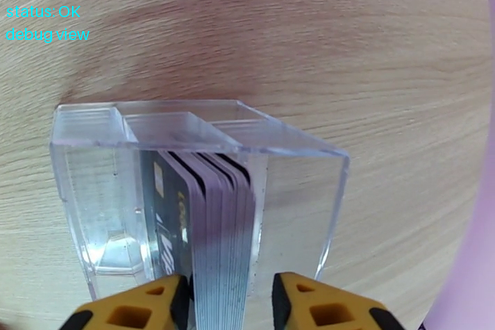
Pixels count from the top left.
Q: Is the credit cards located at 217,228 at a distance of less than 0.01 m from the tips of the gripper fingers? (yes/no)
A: no
